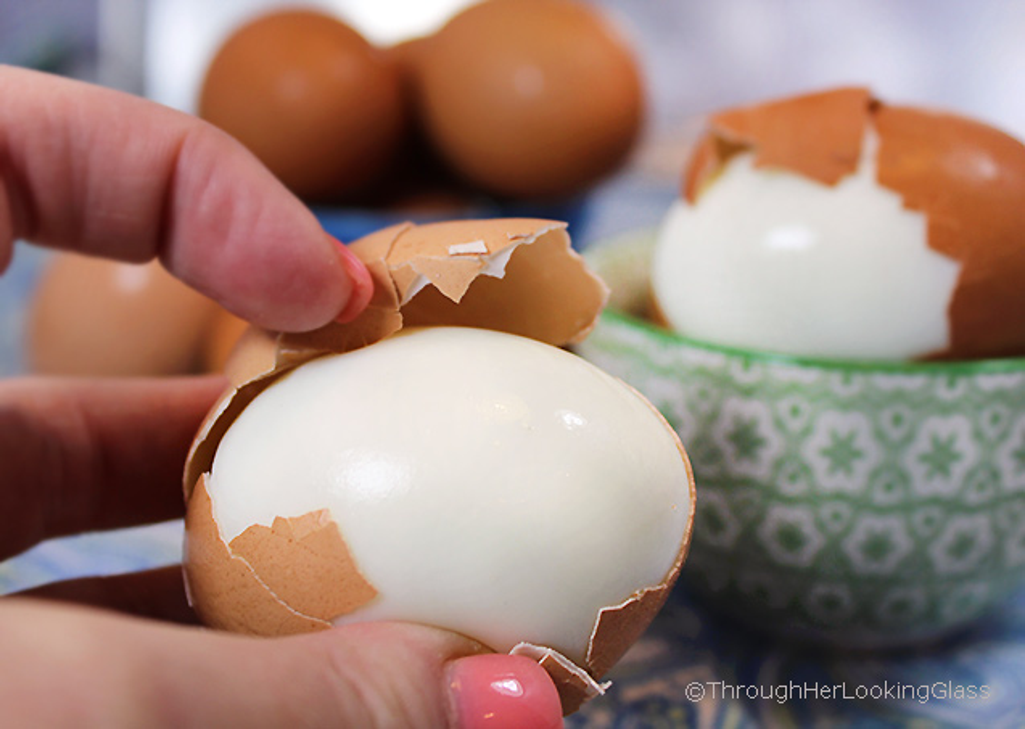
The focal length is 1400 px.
How far does the whole brown egg in background at pixel 308,102 lie from the point of view of this shot?
The whole brown egg in background at pixel 308,102 sits 31.9 cm from the camera.

How far does the brown egg at pixel 444,461 lie from the point of view of this shot?
The brown egg at pixel 444,461 sits 14.5 cm from the camera.

teleop here, will the brown egg at pixel 444,461 fit between the pads at 10 cm open?
yes

Can I get the width of the whole brown egg in background at pixel 308,102?
The whole brown egg in background at pixel 308,102 has a width of 4.7 cm.

